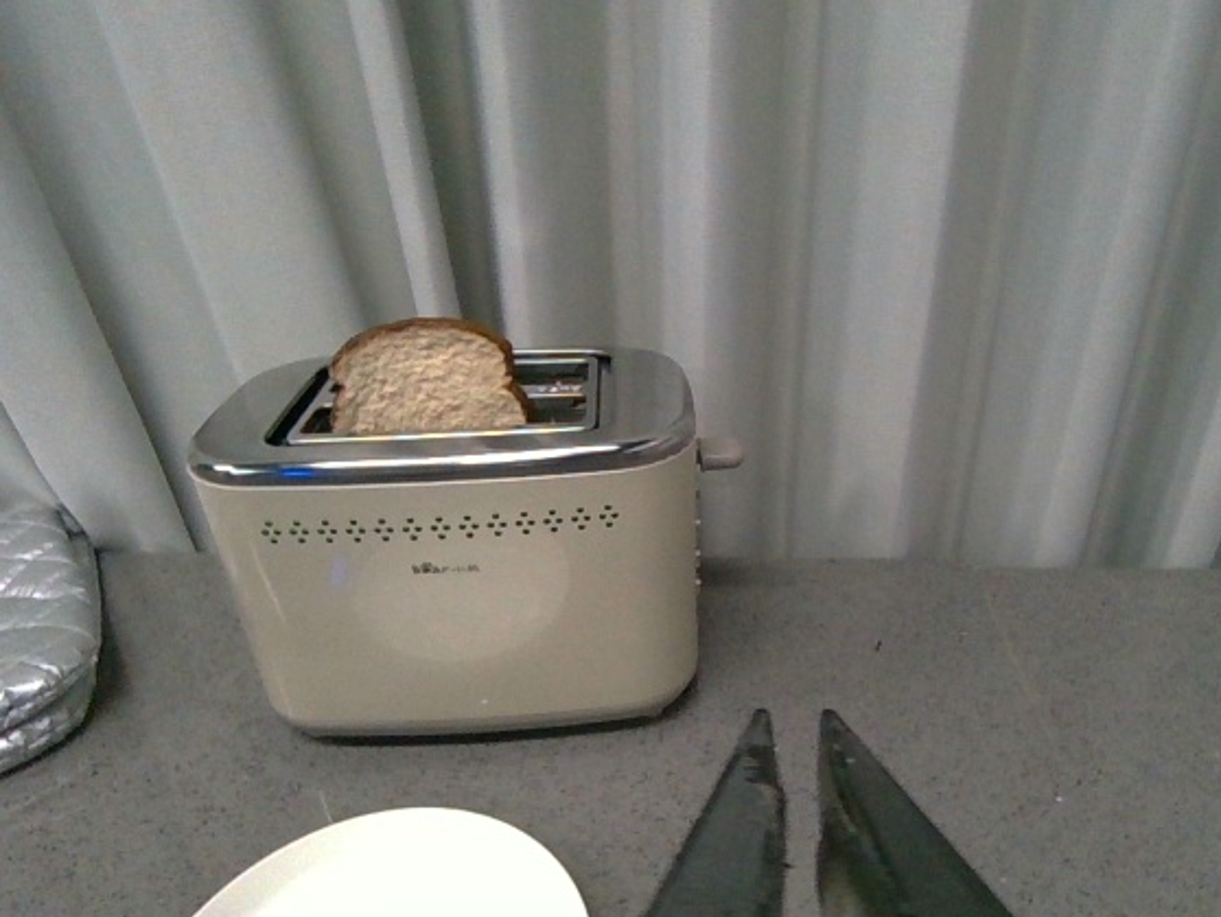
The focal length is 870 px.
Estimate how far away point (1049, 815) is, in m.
0.45
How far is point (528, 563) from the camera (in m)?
0.43
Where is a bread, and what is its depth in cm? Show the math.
Location: (421, 373)
Edges: (333, 378), (510, 372)
Size in pixels = √((510 − 333)² + (378 − 372)²) = 177 px
Physical size ≈ 8.8 cm
Distance from the camera = focal length × physical size / size in pixels = 870 × 8.8 / 177 = 43.3 cm
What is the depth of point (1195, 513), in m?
0.65
